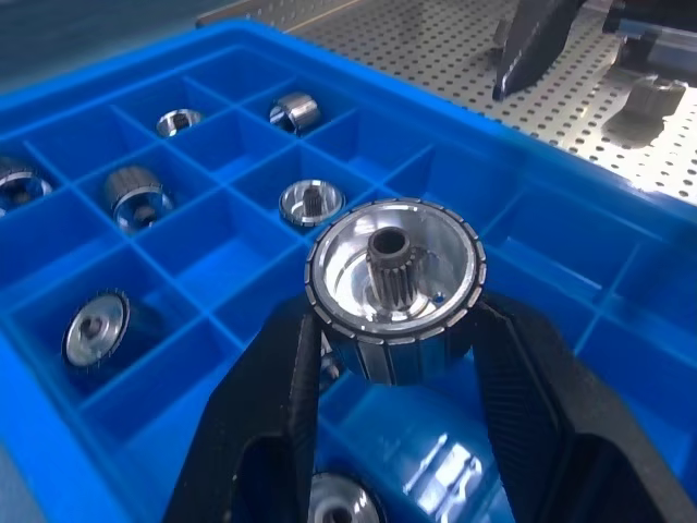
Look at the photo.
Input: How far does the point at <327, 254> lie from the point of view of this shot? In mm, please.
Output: 101 millimetres
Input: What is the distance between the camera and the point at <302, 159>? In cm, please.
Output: 23.6 centimetres
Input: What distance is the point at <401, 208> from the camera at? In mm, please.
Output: 105 millimetres
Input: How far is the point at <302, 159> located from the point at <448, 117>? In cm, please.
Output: 8.1 centimetres
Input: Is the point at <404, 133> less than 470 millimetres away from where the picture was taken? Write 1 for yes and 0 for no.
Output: 1
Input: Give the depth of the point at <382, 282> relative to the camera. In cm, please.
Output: 9.2 centimetres
